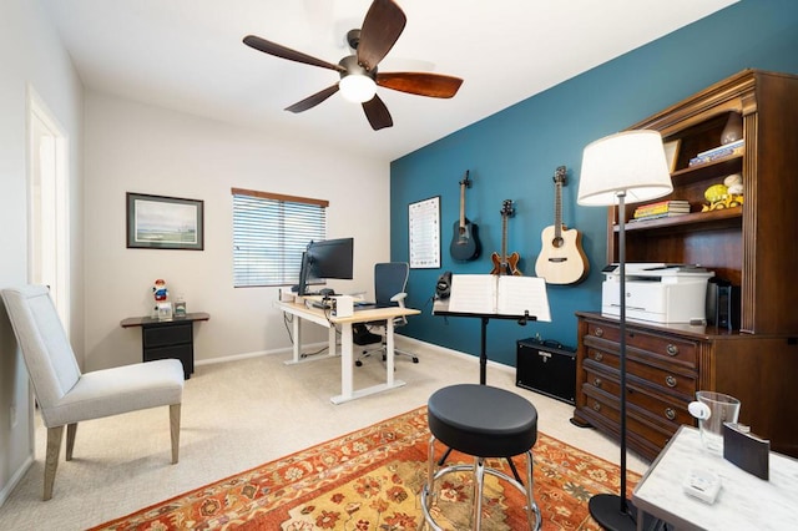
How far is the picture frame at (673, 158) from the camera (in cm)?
198.1
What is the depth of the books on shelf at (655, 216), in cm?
191.6
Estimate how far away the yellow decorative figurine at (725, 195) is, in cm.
170.9
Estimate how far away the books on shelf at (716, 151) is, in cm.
167.2
